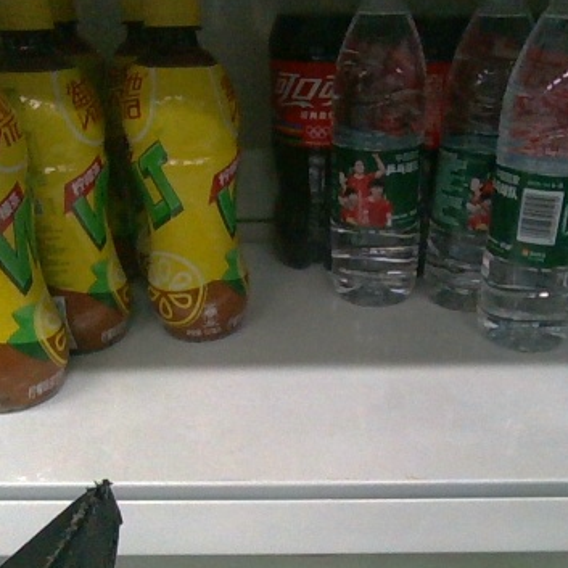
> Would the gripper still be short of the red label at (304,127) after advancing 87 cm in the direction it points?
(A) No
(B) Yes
A
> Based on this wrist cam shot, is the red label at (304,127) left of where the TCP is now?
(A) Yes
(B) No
A
